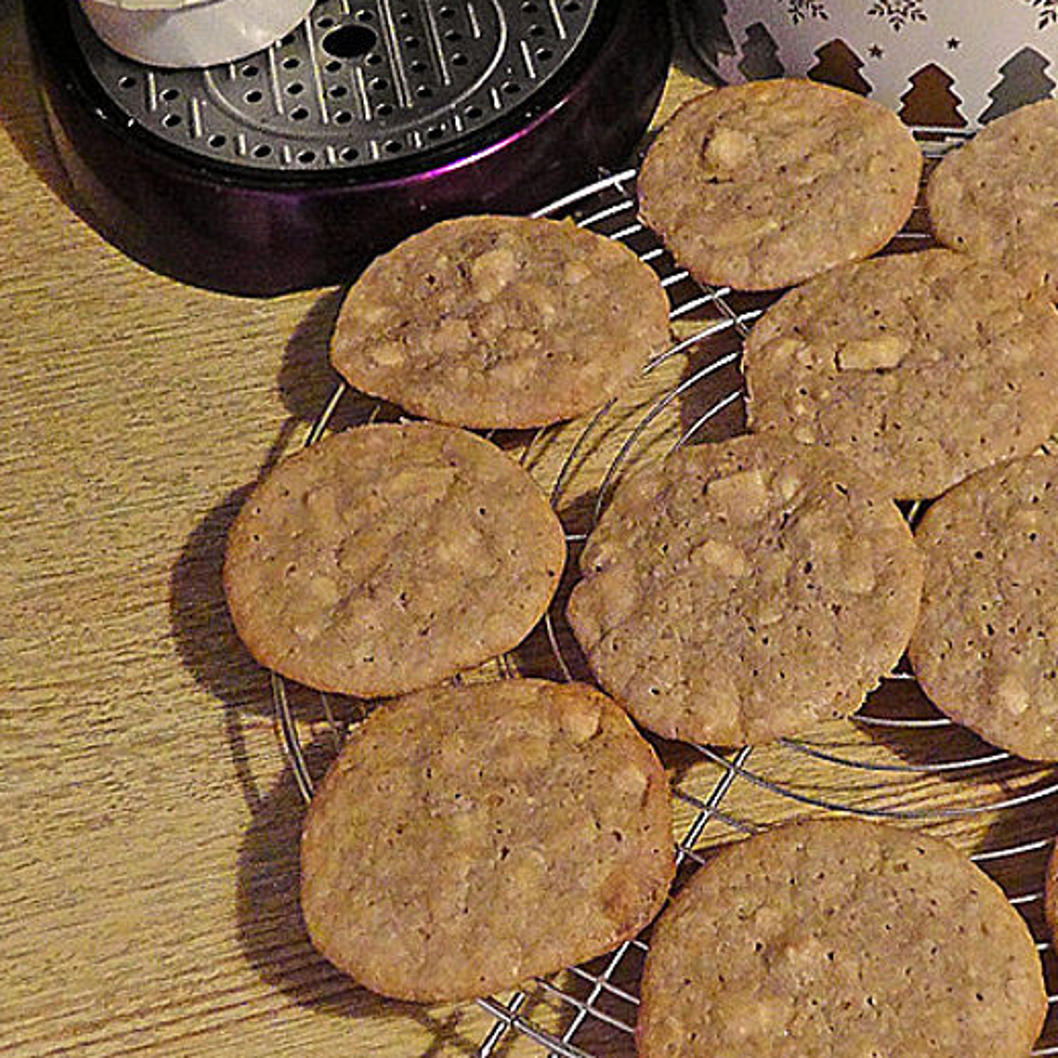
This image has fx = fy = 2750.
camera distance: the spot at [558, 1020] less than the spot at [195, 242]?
Yes.
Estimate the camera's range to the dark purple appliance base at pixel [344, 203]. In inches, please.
The camera is 28.3in from the dark purple appliance base at pixel [344, 203].
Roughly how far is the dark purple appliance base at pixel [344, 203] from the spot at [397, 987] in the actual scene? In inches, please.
Close to 8.5in.
